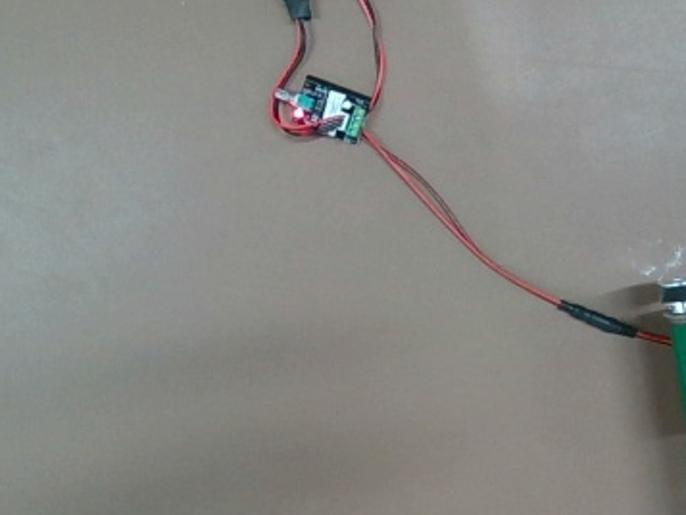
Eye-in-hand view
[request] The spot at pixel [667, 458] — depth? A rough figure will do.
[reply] 53cm.
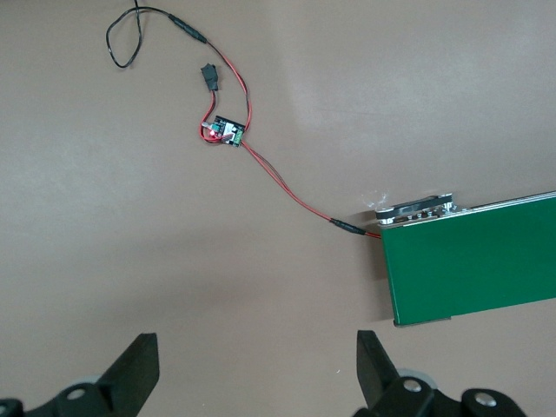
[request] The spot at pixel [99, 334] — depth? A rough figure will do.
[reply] 59cm.
